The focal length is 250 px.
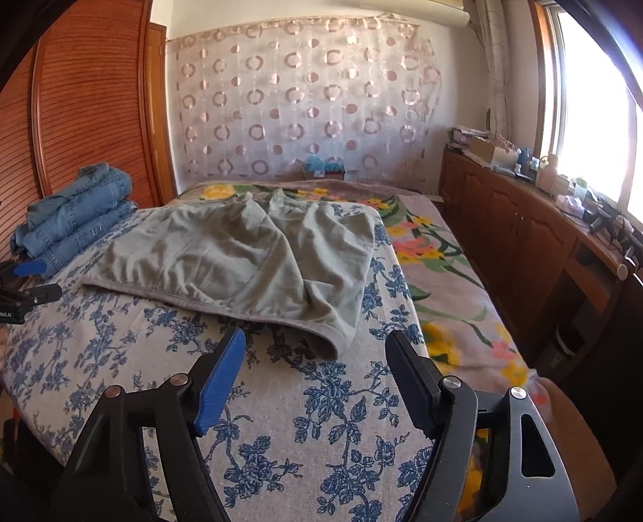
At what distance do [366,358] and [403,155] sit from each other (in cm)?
202.3

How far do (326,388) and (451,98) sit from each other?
2280 mm

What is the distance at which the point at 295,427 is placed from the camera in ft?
0.440

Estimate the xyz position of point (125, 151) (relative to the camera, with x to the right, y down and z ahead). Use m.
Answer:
(-0.956, -0.579, 0.874)

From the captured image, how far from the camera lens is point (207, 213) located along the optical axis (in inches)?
14.44

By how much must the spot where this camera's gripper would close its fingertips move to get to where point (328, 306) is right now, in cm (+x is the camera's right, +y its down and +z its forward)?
(0.9, -0.6, 5.6)

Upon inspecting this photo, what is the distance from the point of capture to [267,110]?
170.6cm

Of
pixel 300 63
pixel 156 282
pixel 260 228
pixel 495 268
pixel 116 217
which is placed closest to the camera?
pixel 156 282

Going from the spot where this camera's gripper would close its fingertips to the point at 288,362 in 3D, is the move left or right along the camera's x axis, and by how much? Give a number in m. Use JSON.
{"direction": "left", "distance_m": 0.021}

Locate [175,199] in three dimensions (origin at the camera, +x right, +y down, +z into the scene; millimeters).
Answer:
(-800, -385, 1231)

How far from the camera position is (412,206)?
115.8 cm

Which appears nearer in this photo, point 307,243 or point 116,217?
point 307,243

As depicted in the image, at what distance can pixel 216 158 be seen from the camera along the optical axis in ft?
6.417

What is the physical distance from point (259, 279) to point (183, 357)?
0.354 ft

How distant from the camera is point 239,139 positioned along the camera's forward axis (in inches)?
72.85

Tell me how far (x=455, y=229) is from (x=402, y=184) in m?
0.596

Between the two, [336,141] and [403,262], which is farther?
[336,141]

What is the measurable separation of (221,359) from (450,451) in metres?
0.082

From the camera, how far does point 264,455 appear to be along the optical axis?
0.383ft

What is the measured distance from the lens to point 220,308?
21.2 centimetres

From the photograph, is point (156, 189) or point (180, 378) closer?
point (180, 378)

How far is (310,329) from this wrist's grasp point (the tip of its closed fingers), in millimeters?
33

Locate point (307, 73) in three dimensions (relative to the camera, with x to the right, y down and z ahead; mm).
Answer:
(-59, -1514, 1514)

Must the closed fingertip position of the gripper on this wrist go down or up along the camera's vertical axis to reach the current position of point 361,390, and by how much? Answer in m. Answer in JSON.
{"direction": "down", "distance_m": 0.051}

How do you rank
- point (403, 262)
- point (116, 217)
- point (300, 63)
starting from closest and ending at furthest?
1. point (116, 217)
2. point (403, 262)
3. point (300, 63)

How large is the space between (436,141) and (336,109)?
0.870 metres

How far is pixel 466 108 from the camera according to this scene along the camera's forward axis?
58.81 inches
